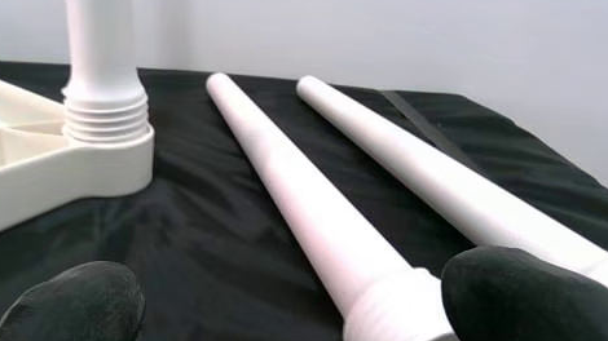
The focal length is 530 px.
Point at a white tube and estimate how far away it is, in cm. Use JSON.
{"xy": [477, 207], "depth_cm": 26.8}
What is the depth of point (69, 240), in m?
0.278
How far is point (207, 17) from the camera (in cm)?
53.7
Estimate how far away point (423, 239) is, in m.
0.310
